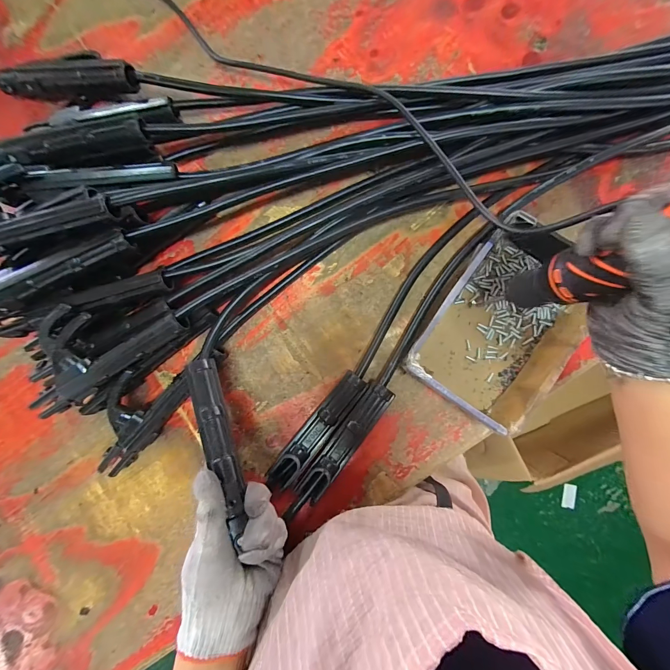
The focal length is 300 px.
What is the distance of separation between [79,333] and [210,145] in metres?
0.282

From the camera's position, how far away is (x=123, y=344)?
1.064 ft

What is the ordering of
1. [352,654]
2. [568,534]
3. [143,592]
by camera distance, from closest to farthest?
[352,654], [143,592], [568,534]

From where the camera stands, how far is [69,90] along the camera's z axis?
0.395 metres

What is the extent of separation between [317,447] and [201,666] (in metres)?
0.194

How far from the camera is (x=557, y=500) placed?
3.636 feet

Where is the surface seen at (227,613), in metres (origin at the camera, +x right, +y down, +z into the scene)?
(-0.088, 0.228, 0.248)

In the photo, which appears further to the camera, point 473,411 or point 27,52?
point 27,52

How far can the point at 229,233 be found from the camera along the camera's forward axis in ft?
1.282

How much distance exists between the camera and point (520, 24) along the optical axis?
0.377 m

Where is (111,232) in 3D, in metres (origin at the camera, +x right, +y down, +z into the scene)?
(-0.227, -0.105, 0.308)

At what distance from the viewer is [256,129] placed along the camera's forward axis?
15.31 inches

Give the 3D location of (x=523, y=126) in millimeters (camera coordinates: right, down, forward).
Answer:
(213, -235, 341)

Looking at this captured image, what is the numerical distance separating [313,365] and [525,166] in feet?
1.158

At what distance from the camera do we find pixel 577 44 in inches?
14.65

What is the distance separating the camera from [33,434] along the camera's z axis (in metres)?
0.389

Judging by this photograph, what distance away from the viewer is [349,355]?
0.370 metres

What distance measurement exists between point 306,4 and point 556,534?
1.594 meters

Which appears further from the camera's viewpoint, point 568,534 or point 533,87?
point 568,534

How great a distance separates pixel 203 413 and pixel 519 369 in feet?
1.152

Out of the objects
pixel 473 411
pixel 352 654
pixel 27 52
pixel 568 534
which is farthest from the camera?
pixel 568 534

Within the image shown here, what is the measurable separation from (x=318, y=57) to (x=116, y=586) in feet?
2.337

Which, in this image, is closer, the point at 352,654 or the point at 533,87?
the point at 352,654
